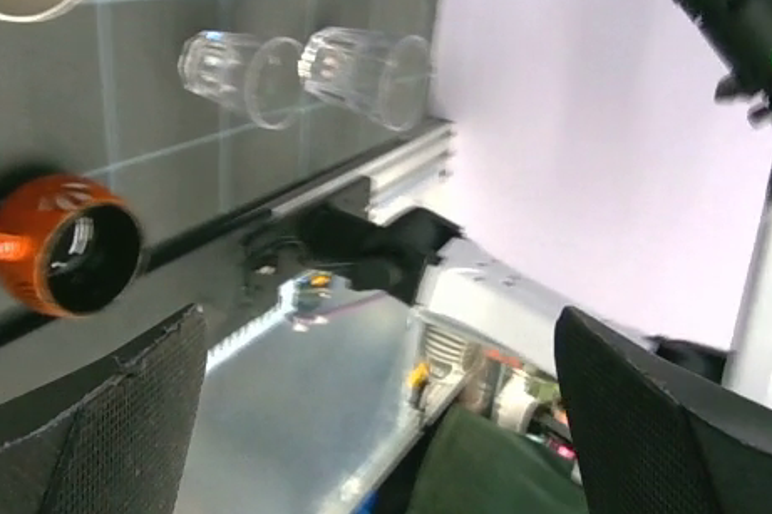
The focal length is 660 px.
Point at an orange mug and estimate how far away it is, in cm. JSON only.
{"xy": [87, 257], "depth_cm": 41.4}
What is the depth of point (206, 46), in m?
0.458
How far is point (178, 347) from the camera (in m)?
0.114
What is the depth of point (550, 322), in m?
0.135
